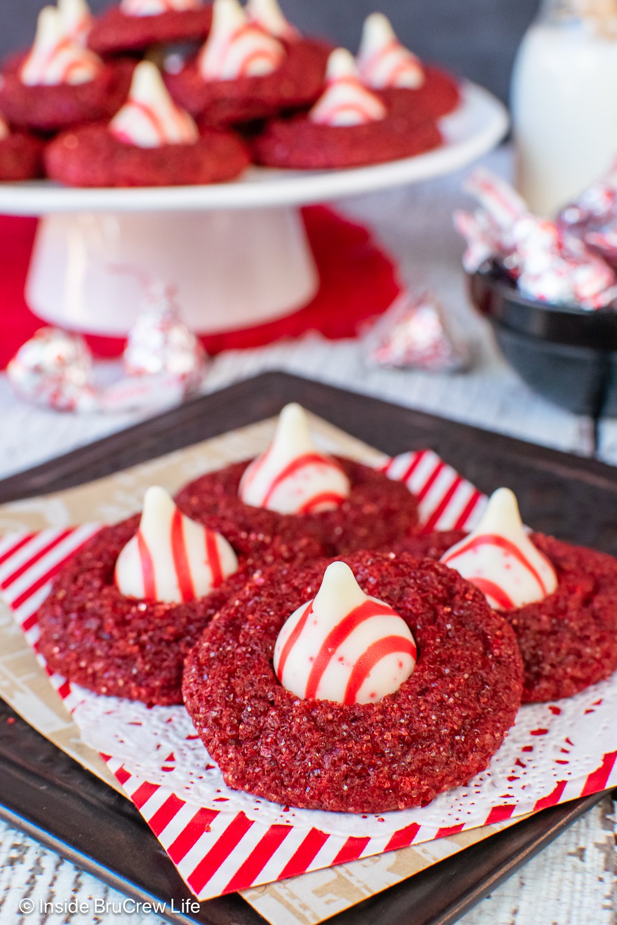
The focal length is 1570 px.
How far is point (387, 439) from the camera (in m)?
0.38
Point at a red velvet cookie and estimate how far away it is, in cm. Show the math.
Location: (368, 733)
Edge pixels: (188, 710), (518, 677)
Apparent size = √((518 − 188)² + (710 − 677)²) = 332 px
True size ≈ 5.6 cm
Distance from the camera = focal length × true size / apparent size = 1570 × 5.6 / 332 = 26.5 cm
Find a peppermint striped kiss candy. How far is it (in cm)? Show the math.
Location: (344, 644)
Edge pixels: (276, 644), (414, 646)
Apparent size = √((414 − 276)² + (646 − 644)²) = 138 px
True size ≈ 2.4 cm
Distance from the camera = focal length × true size / apparent size = 1570 × 2.4 / 138 = 27.3 cm
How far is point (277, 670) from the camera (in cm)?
27.4
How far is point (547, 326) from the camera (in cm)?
37.7
